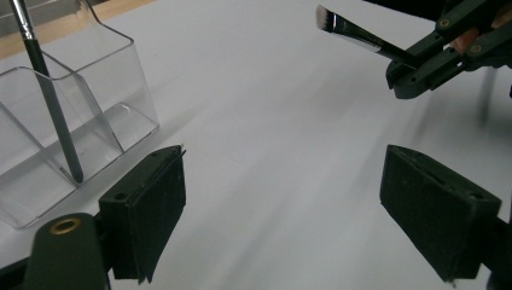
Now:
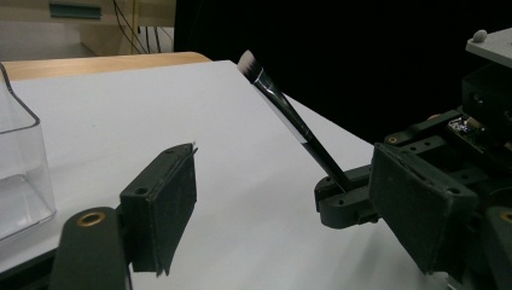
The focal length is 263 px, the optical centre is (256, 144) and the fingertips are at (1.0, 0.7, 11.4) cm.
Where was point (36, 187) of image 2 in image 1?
[138, 109]
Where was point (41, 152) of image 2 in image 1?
[139, 72]
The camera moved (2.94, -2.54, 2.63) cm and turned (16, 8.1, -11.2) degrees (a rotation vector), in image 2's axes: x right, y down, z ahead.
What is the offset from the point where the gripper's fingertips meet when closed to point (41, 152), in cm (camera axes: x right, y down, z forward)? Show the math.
Same point in image 1: (139, 72)
Lens distortion: small
Corrected for the turn = (139, 72) rotated by (-16, -8.1, 11.2) degrees = (108, 119)
Disparity in x = 108 - 41 = 67 px
Pixels from centre = 108 - 256 = -148 px
Depth = (focal length * move right - pixels from centre * move ahead) / disparity = (263 * 2.94 - (-148) * 2.63) / 67 = (773.22 - (-389.24)) / 67 = 1162.46 / 67 = 17.4 cm
Right of the camera ~ -14.4 cm
Down from the camera ~ 0.5 cm
From the fingertips = (right, down, depth) - fingertips = (-14.4, 0.5, 17.4) - (1.0, 0.7, 11.4) = (-15.4, -0.2, 6.0) cm
Between the fingers? no
